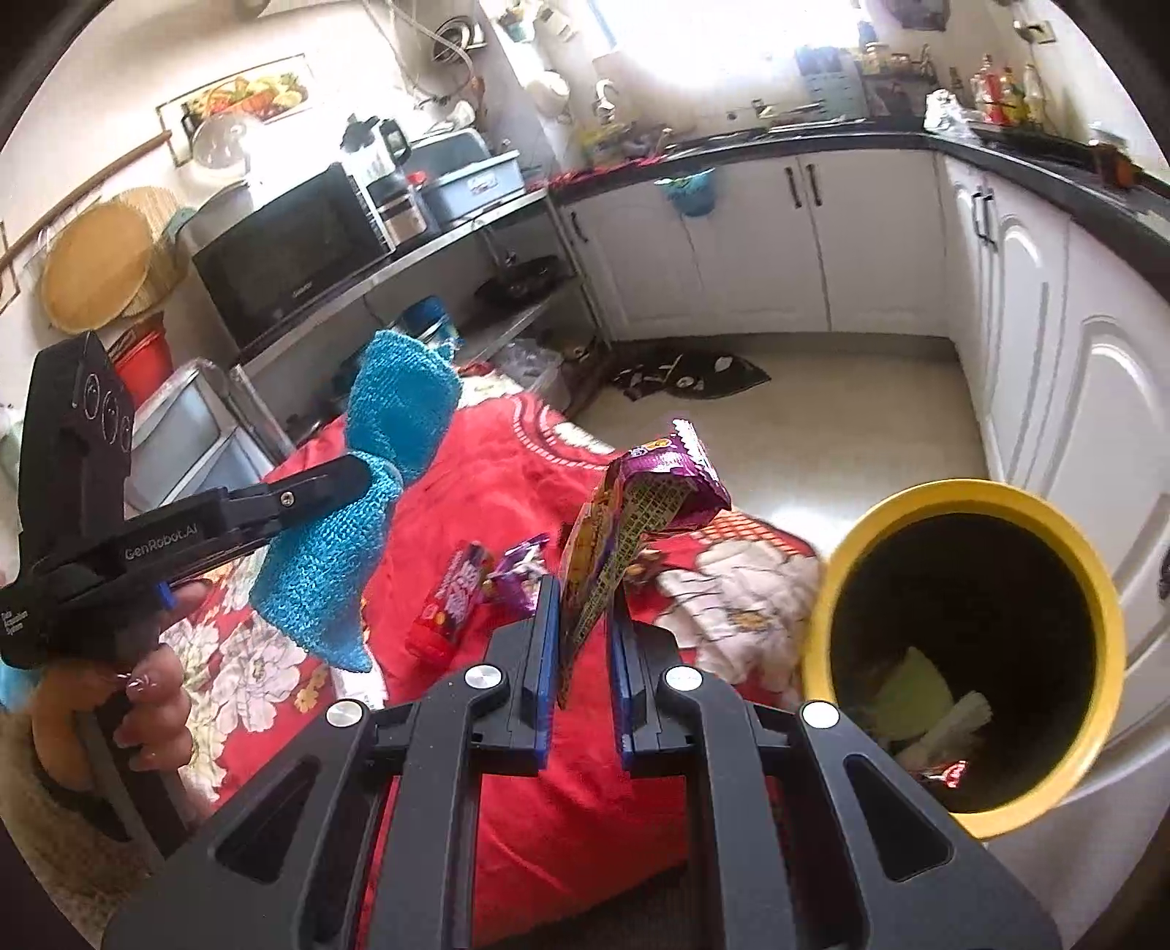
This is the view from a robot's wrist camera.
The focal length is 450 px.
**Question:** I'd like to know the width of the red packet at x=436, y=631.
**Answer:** 3.0 centimeters

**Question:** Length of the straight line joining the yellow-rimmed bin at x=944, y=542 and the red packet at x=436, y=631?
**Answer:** 39.7 centimeters

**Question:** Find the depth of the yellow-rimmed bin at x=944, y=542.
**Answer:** 28.1 centimeters

